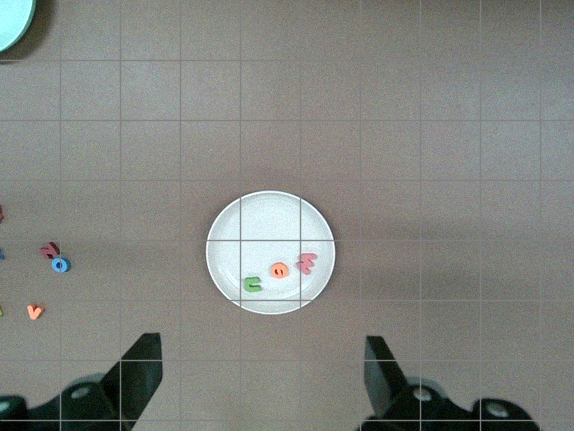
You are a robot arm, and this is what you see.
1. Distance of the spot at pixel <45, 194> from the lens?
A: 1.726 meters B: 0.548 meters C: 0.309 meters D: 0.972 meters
B
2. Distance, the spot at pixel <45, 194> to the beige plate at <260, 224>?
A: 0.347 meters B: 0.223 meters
A
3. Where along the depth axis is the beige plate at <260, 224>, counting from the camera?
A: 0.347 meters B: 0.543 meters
B
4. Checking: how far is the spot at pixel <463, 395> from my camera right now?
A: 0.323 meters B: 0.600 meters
B
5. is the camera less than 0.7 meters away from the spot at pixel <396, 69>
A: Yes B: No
A
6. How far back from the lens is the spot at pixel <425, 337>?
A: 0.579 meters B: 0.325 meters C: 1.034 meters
A
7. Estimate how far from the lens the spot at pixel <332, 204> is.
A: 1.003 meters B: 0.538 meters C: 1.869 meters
B
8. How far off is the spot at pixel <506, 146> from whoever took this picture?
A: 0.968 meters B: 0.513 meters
B
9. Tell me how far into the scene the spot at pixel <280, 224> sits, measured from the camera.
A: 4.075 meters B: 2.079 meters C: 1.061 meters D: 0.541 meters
D
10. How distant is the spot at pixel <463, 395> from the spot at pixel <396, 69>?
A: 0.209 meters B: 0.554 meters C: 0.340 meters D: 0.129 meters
B
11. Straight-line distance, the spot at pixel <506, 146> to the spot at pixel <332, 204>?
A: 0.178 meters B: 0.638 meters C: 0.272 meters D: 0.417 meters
C
